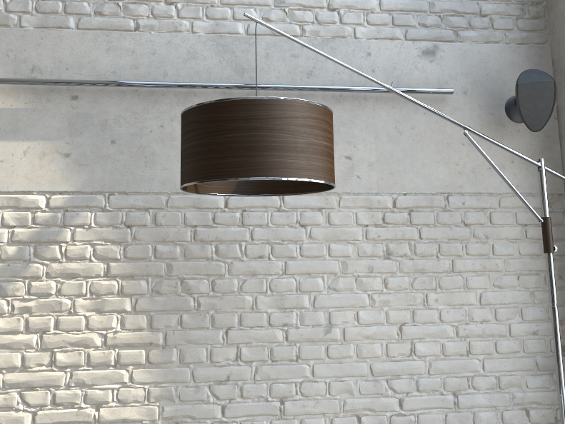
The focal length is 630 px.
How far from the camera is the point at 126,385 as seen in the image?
112 inches

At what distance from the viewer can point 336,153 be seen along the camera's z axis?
3.09 m

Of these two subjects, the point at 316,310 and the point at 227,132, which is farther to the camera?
the point at 316,310

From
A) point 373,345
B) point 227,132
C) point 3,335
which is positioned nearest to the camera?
point 227,132

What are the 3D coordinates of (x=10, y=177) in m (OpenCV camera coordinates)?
(-1.24, -0.15, 2.82)

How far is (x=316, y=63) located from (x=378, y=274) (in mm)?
1069

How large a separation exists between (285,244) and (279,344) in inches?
17.9

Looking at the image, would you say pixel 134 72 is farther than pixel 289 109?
Yes

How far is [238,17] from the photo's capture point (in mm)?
3055

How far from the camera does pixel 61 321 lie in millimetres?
2813

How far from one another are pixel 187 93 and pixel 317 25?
0.75 meters

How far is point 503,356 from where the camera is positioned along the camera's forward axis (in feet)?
10.4

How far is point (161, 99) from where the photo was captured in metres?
2.96

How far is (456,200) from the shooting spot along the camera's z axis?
3177 millimetres

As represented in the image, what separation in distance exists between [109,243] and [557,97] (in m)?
2.37

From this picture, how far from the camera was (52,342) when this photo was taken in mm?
2800

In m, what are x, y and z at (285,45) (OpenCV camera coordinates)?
(0.02, -0.83, 3.09)

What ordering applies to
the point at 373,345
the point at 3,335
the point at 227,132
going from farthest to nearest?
1. the point at 373,345
2. the point at 3,335
3. the point at 227,132

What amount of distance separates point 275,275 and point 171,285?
486mm

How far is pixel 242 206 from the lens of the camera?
2.99 metres

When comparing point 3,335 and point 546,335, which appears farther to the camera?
point 546,335

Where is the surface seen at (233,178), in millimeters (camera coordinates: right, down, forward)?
(-155, -108, 2012)

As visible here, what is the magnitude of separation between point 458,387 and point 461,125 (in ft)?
4.12
